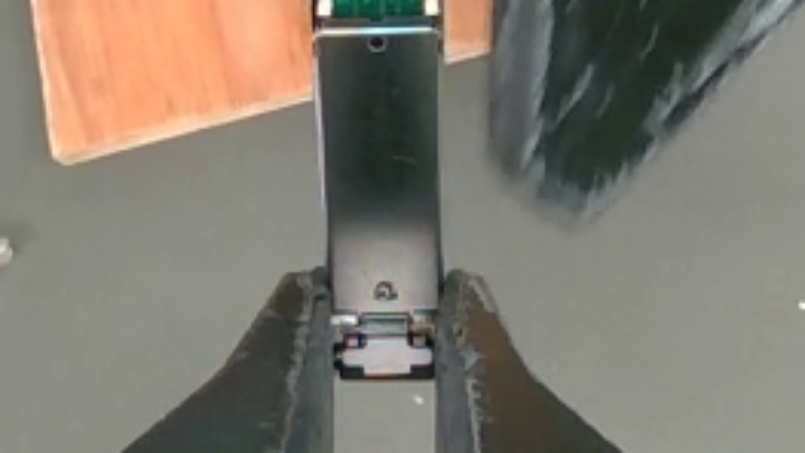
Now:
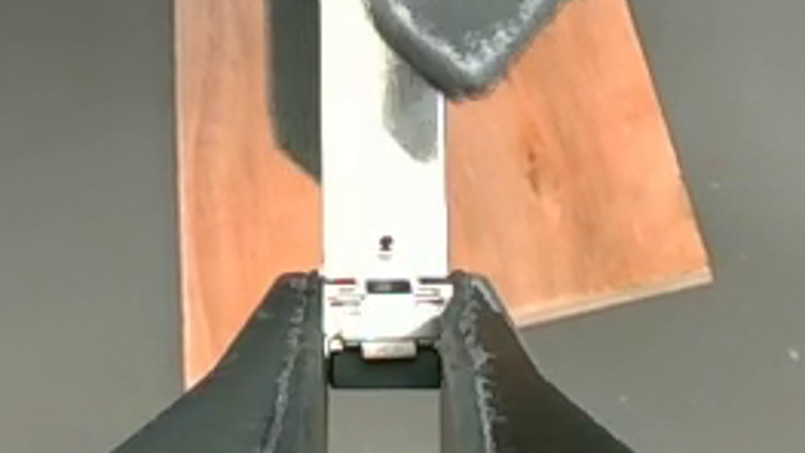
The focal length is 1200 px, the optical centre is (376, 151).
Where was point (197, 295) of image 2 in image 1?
[54, 53]
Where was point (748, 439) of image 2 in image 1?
[632, 185]
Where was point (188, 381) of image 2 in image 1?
[52, 144]
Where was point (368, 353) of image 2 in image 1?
moved
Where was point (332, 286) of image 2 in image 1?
moved
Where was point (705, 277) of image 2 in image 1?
hidden
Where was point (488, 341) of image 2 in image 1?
on the gripper
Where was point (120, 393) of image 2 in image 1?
out of view
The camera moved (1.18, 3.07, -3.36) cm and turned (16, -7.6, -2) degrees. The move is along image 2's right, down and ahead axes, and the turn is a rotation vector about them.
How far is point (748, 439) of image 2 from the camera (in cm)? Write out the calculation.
Match in image 1: (632, 185)
Lens distortion: small
With the camera's turn undone = (632, 185) rotated by (-16, 7.6, 2) degrees = (816, 554)
Disparity in y = 554 - 439 = 115 px
Pixels from centre = 554 - 151 = 403 px
Depth = (focal length · move down - pixels from centre · move ahead) / disparity = (1200 · 3.07 - 403 · (-3.36)) / 115 = (3684 - (-1354.08)) / 115 = 5038.08 / 115 = 43.8 cm
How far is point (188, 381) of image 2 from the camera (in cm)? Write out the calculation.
Match in image 1: (52, 144)
Lens distortion: small
With the camera's turn undone = (52, 144) rotated by (-16, 7.6, 2) degrees = (205, 475)
Disparity in y = 475 - 381 = 94 px
Pixels from centre = 475 - 151 = 324 px
Depth = (focal length · move down - pixels from centre · move ahead) / disparity = (1200 · 3.07 - 324 · (-3.36)) / 94 = (3684 - (-1088.64)) / 94 = 4772.64 / 94 = 50.8 cm
